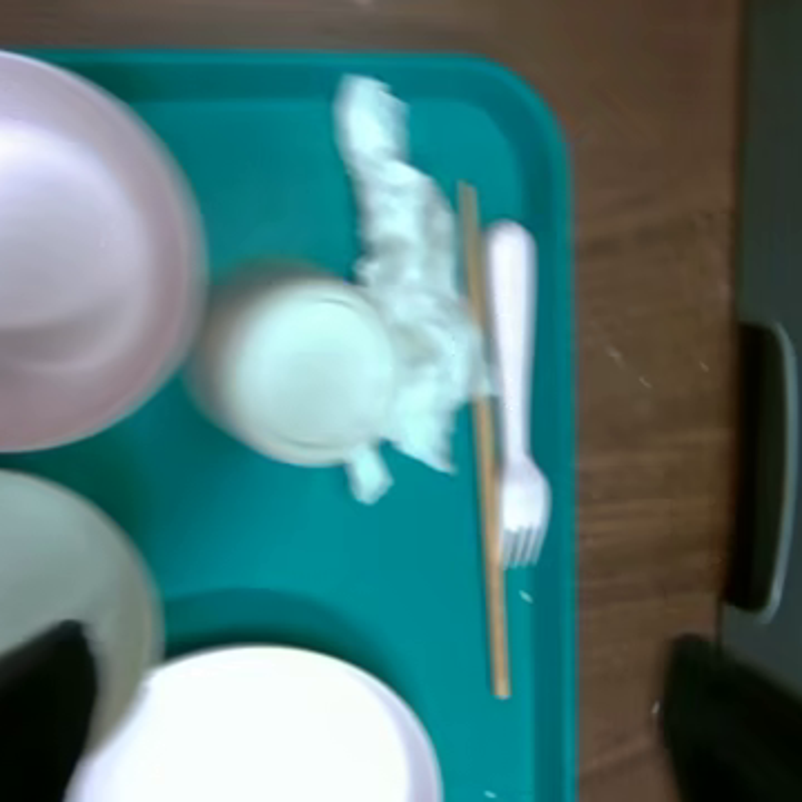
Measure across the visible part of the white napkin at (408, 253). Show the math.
Real span ≈ 16.4 cm
Endpoints: (376, 80), (448, 470)
Span in pixels = sqrt((448 - 376)^2 + (470 - 80)^2) = 397 px
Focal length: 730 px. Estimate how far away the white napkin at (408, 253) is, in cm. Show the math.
Depth = focal length * real span / span in pixels = 730 * 16.4 / 397 = 30.2 cm
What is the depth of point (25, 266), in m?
0.253
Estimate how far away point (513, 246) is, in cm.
30.8
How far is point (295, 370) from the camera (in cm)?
21.1
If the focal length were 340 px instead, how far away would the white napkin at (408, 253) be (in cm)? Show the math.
Depth = focal length * real span / span in pixels = 340 * 16.4 / 397 = 14.0 cm
